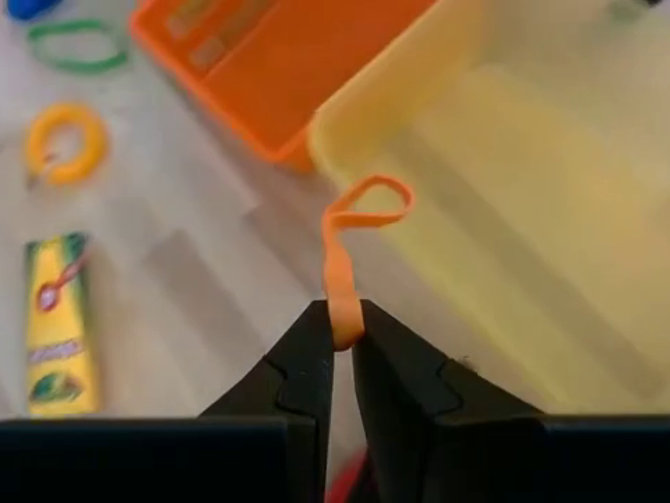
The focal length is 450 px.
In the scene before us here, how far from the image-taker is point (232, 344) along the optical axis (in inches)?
9.10

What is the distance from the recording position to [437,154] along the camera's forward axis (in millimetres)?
238

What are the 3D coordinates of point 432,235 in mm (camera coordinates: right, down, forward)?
(48, -8, 230)

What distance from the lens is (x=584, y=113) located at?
232mm

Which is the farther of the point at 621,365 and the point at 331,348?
the point at 621,365

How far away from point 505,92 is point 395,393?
212 mm

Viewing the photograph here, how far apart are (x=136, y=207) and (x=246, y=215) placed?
0.067 metres

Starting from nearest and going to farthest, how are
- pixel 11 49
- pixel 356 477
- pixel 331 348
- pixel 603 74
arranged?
1. pixel 331 348
2. pixel 356 477
3. pixel 603 74
4. pixel 11 49

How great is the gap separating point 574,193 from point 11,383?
313 millimetres

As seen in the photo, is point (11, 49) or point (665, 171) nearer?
point (665, 171)

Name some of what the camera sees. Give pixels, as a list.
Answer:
- orange rubber band (341,302)

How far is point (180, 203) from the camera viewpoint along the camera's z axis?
25.1cm

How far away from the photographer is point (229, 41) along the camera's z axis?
0.257 meters

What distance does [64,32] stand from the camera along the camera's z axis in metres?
0.286

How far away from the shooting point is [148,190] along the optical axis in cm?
25.5

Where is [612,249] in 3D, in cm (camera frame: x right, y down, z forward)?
(12.8, -0.1, 21.8)

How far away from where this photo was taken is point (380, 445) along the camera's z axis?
0.084 m

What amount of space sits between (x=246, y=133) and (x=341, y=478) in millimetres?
154
